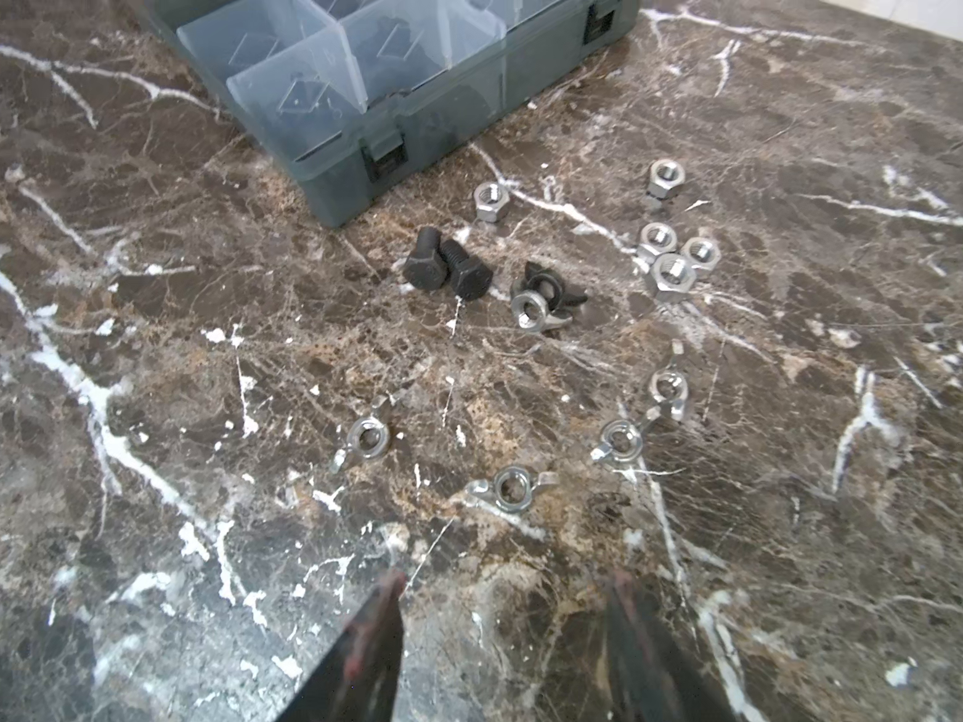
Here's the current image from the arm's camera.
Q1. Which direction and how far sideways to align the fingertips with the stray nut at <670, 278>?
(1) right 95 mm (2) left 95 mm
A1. (1) right 95 mm

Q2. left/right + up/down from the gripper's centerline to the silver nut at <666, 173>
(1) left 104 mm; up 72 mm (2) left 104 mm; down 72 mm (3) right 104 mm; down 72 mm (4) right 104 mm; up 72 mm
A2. (4) right 104 mm; up 72 mm

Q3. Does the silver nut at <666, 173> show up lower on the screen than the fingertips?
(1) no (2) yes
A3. (1) no

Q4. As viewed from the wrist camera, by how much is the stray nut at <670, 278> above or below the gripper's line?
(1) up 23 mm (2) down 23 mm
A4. (1) up 23 mm

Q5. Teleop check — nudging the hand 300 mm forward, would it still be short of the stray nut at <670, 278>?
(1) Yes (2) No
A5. (2) No

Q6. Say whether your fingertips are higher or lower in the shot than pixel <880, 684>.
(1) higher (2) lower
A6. (1) higher

